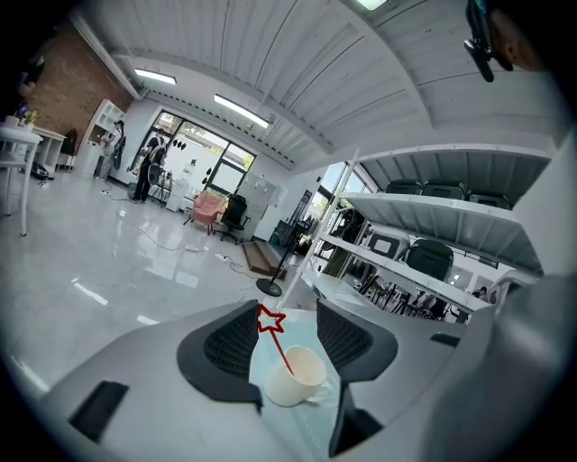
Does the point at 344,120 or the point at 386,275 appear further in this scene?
the point at 344,120

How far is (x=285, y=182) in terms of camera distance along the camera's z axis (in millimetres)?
4101

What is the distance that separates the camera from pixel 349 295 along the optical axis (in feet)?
3.422

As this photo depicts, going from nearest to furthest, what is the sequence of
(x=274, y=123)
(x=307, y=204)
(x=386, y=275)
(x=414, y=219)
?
(x=414, y=219)
(x=386, y=275)
(x=274, y=123)
(x=307, y=204)

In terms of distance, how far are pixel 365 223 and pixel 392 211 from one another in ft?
1.787

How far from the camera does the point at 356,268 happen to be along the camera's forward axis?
4856 mm

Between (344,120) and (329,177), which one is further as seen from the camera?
(329,177)

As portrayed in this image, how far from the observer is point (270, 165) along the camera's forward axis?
381.0 cm

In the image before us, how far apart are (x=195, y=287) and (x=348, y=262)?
5.715 feet

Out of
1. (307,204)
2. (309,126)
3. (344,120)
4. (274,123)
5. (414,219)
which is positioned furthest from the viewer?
(307,204)

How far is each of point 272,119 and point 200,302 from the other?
338.4 centimetres

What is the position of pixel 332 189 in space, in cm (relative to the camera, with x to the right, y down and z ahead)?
(166.6, -161.4, 500.4)

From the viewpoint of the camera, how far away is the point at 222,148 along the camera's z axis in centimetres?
338.6

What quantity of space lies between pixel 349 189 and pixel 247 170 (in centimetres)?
357.3

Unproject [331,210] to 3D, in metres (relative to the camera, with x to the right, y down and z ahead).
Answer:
(0.402, -0.200, 1.256)

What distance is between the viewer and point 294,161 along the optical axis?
4.005 meters

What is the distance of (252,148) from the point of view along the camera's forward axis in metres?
3.588

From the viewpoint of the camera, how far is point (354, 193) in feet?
3.548

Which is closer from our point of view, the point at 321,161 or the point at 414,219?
the point at 414,219

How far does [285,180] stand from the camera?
409.2 centimetres

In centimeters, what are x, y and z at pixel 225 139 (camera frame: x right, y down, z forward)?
(-186.2, -272.3, 335.2)

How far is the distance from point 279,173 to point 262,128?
138.4cm

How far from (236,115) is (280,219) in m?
3.128
